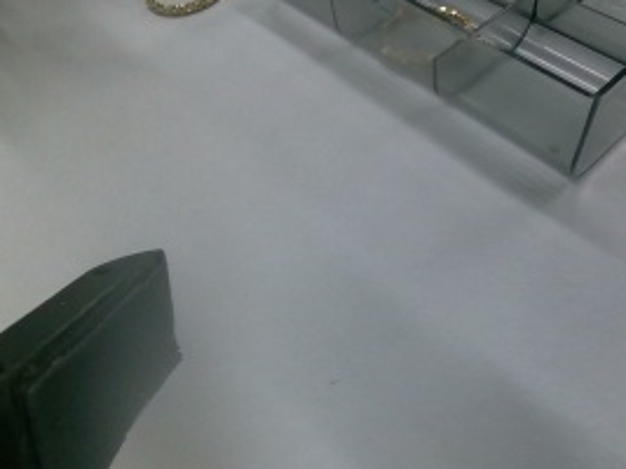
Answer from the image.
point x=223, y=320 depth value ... 0.169 meters
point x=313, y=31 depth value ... 0.243 meters
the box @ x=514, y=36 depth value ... 0.210 meters
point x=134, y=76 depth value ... 0.250 meters
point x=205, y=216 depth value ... 0.194 meters
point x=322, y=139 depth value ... 0.204 meters
